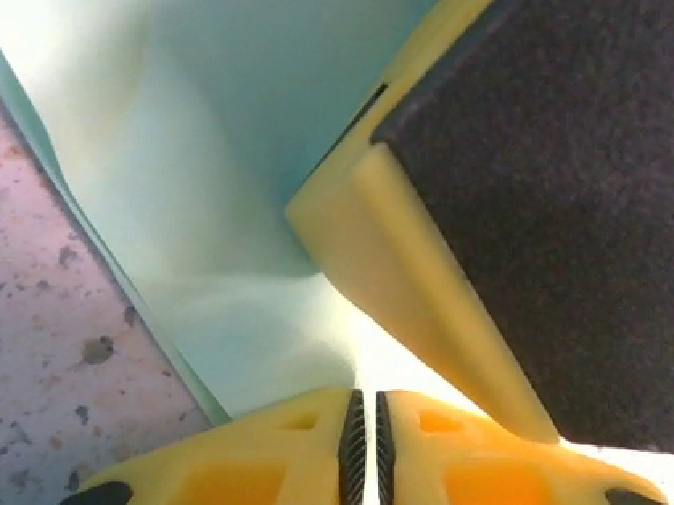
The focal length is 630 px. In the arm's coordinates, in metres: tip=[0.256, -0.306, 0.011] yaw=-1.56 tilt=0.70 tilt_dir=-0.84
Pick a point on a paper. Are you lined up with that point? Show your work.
Paper: at (214, 45)
Spot straight below the gripper: (357, 412)
Gap right in the image ≈ -0.022 m
Gap up in the image ≈ 0.052 m
Image right, in the arm's axes = (cos(yaw), sin(yaw)) = (cos(-1.56), sin(-1.56)) = (0.011, -1.000)
Image up, in the arm's axes = (-sin(yaw), cos(yaw)) = (1.000, 0.011)
Move = gap right × image right + gap up × image up = -0.022 × (0.011, -1.000) + 0.052 × (1.000, 0.011) = (0.052, 0.023) m
Target = tip + move = (0.256, -0.306) + (0.052, 0.023) = (0.308, -0.283) m
Distance to move = √(0.052² + 0.023²) = 0.057 m
Lined up (within 0.02 m)? 0.057 ≥ 0.02, so no
